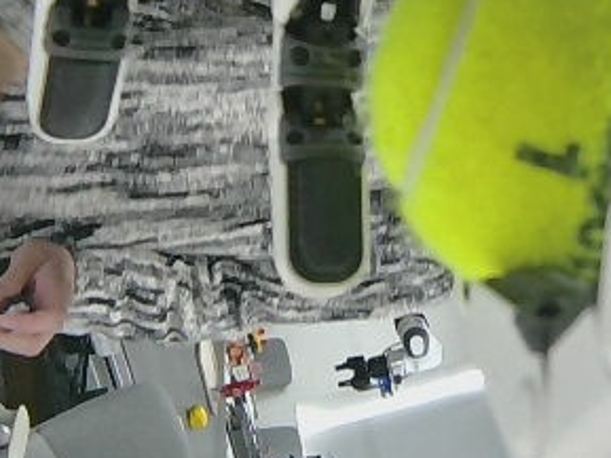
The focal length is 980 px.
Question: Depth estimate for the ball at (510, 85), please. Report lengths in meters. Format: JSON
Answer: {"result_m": 0.101}

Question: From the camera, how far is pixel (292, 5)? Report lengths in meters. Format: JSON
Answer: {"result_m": 0.200}

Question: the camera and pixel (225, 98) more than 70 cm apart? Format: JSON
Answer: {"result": true}

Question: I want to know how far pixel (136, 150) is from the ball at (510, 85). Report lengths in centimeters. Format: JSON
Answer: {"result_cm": 99.6}

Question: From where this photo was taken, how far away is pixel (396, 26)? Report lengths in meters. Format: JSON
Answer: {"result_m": 0.117}

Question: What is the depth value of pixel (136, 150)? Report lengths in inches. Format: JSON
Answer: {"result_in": 42.3}

